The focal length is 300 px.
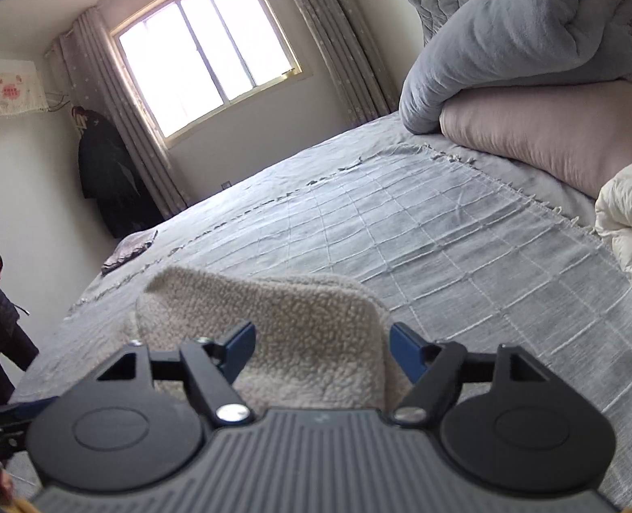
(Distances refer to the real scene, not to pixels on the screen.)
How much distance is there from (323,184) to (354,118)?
1630mm

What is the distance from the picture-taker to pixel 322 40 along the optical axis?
1842mm

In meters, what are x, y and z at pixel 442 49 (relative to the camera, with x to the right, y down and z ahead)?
(0.234, -0.388, 0.427)

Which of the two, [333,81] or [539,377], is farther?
[333,81]

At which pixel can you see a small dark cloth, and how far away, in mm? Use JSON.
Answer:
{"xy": [127, 250], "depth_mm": 1224}

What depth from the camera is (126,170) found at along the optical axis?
200.2 centimetres

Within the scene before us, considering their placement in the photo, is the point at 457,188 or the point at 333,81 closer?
the point at 457,188

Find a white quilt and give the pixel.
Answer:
[618, 221]

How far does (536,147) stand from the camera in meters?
0.344

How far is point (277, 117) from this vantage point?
2243 mm

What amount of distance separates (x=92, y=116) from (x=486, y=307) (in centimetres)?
287.1

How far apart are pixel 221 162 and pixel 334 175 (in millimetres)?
1833

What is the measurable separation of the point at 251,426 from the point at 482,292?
0.276 m

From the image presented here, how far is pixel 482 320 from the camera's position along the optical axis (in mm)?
237

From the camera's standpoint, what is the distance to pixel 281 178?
1.101 m

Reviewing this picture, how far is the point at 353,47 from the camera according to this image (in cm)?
190.2

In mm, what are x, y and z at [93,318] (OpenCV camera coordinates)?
(-694, 191, 732)

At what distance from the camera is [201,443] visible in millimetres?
46
